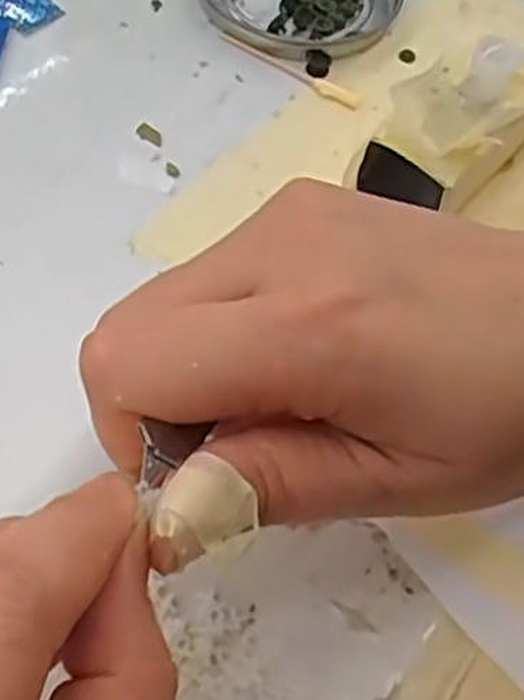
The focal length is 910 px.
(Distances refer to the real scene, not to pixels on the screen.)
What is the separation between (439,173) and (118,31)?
139 millimetres

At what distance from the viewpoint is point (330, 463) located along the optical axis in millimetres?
176

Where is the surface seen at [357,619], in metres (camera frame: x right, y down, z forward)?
(0.023, 0.067, 0.233)

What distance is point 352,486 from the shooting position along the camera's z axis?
178 mm

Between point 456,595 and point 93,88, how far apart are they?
0.20 metres

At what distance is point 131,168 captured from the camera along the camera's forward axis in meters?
0.30

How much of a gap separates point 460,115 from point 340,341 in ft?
0.48

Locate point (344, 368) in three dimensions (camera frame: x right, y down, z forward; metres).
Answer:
(0.014, 0.003, 0.164)

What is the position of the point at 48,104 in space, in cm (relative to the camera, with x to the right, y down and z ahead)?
(-7.4, -8.6, 30.7)

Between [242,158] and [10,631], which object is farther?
[242,158]

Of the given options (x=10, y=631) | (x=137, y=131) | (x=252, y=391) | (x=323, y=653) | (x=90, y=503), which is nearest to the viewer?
(x=10, y=631)

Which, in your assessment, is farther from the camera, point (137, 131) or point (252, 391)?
point (137, 131)

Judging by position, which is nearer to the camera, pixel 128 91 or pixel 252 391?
pixel 252 391

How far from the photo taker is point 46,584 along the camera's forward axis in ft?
0.41

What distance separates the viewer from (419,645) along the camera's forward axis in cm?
23.3

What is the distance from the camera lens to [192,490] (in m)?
0.16

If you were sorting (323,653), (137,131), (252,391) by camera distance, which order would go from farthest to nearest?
(137,131)
(323,653)
(252,391)

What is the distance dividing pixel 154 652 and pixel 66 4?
26.2 centimetres

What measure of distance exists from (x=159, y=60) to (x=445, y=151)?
0.379 feet

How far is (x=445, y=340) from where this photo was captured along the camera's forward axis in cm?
17.2

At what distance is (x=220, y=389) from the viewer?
16.5cm

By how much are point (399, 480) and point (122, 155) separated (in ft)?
0.54

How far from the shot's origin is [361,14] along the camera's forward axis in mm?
355
